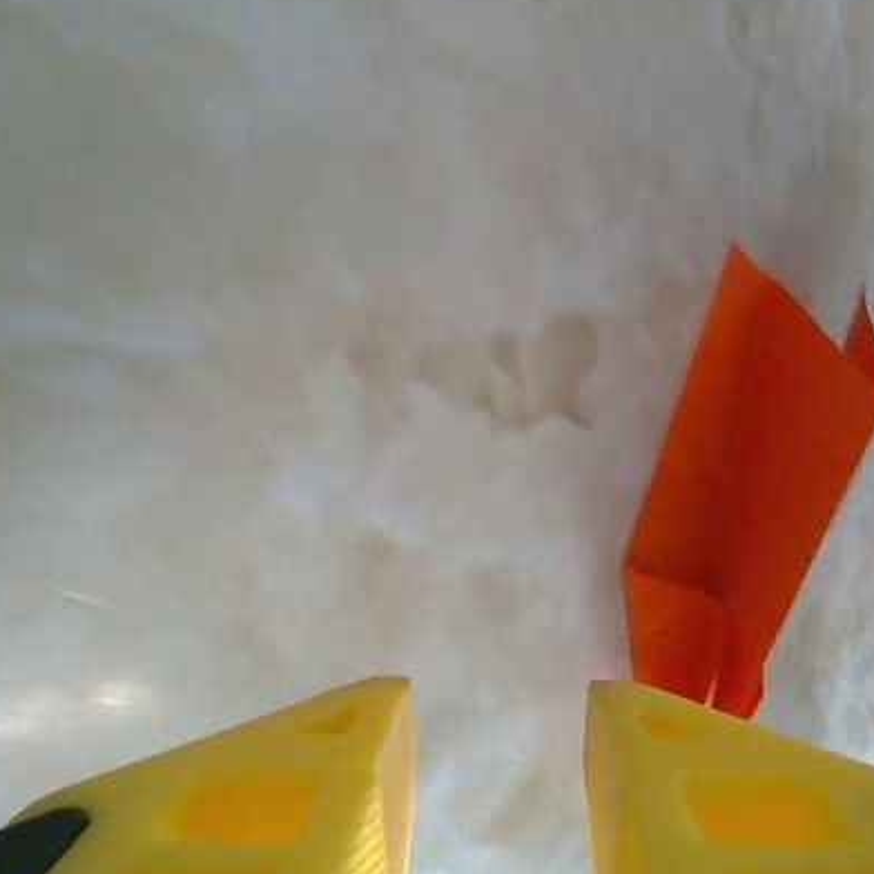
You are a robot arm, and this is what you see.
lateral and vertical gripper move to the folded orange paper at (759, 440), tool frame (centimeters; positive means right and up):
[7.7, -5.3]
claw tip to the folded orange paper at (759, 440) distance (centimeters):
18.6
